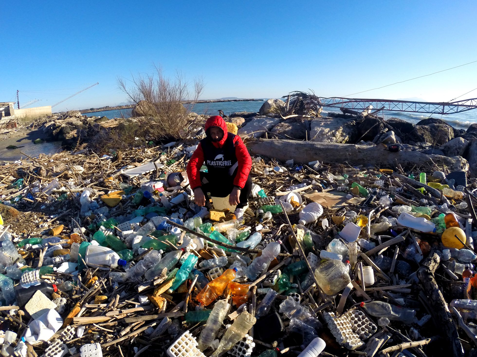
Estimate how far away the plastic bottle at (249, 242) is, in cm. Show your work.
Edge pixels: (238, 246), (260, 233)
Real size: about 32.2 cm
Size in pixels = sqrt((260 - 238)^2 + (246 - 233)^2) = 26 px
Focal length: about 260 px
Depth = focal length * real size / size in pixels = 260 * 32.2 / 26 = 322.0 cm
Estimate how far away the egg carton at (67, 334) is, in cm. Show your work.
Edge pixels: (67, 326), (67, 341)
Real size: about 12.3 cm
Size in pixels = 341 - 326 = 15 px
Depth = focal length * real size / size in pixels = 260 * 12.3 / 15 = 213.2 cm
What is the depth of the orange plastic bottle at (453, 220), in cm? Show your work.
Edge pixels: (444, 220), (458, 220)
Real size: about 16.2 cm
Size in pixels = 458 - 444 = 14 px
Depth = focal length * real size / size in pixels = 260 * 16.2 / 14 = 300.9 cm
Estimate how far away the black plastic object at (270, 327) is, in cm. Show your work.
Edge pixels: (253, 336), (282, 323)
Real size: about 25.8 cm
Size in pixels = sqrt((282 - 253)^2 + (336 - 323)^2) = 32 px
Depth = focal length * real size / size in pixels = 260 * 25.8 / 32 = 209.6 cm
